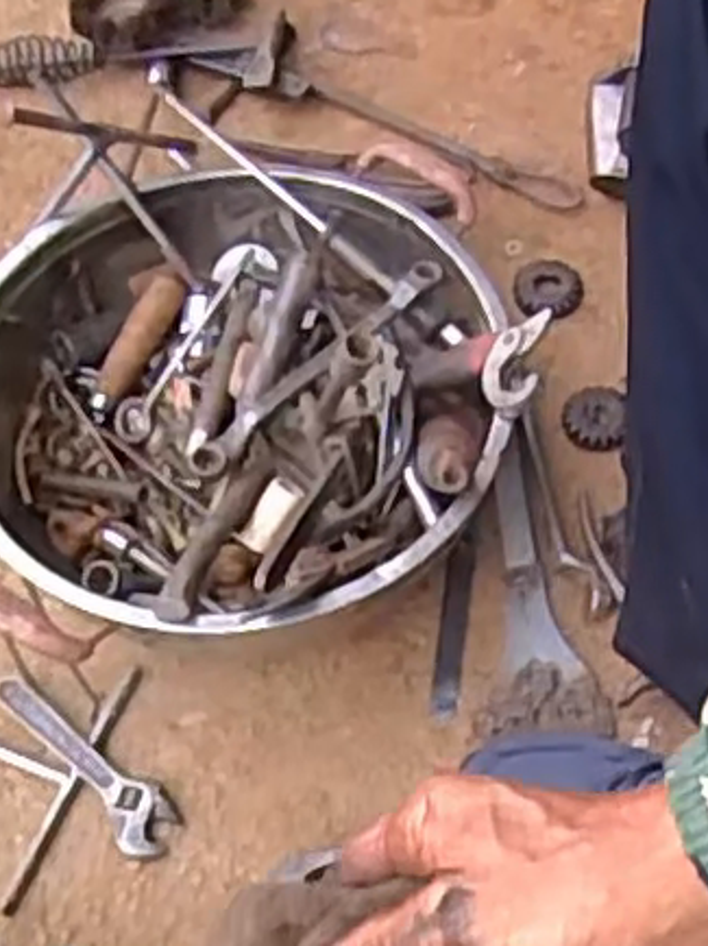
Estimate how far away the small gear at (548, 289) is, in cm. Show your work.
Edges: (512, 290), (584, 290)
Physical span ~ 5.2 cm
Apparent span = 584 - 512 = 72 px
Focal length ~ 1340 px
Depth = focal length * physical span / apparent span = 1340 * 5.2 / 72 = 96.8 cm
